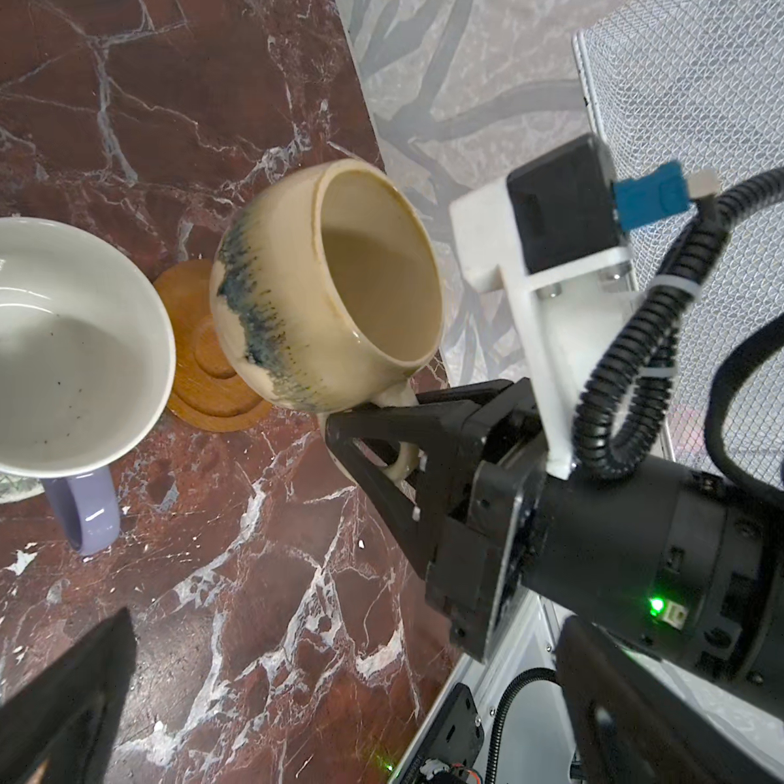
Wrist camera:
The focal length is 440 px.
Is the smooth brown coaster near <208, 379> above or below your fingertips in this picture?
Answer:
above
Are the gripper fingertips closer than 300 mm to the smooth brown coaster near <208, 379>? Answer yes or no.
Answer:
yes
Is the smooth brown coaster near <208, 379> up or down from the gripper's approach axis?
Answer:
down
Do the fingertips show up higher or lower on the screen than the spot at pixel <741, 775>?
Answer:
higher
